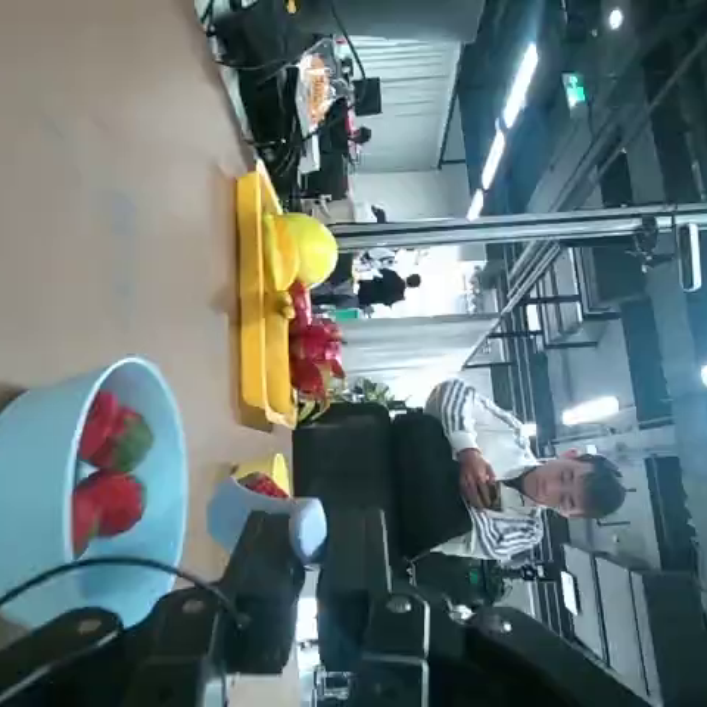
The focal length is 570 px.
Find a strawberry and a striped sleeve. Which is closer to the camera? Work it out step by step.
Strawberry: pixel (117, 494), depth ~ 25.4 cm
Striped sleeve: pixel (451, 404), depth ~ 162.8 cm
Compare the depths: 25.4 < 162.8
Answer: strawberry
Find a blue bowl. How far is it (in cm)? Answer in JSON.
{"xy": [18, 501], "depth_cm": 19.1}
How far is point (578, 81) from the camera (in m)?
5.091
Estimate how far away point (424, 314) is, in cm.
674.8
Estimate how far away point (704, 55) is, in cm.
354.4
